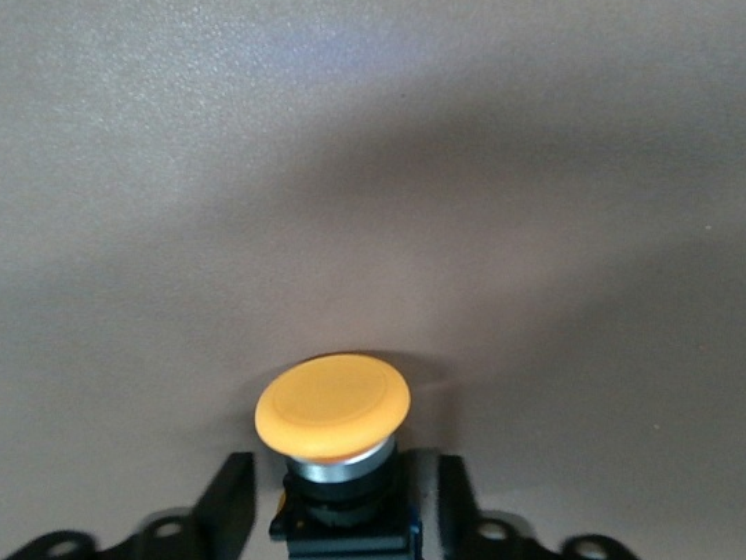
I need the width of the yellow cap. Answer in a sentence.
Measured across, the yellow cap comes to 3.8 cm.

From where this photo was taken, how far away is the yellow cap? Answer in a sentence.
From the viewpoint of this photo, the yellow cap is 13.1 cm away.

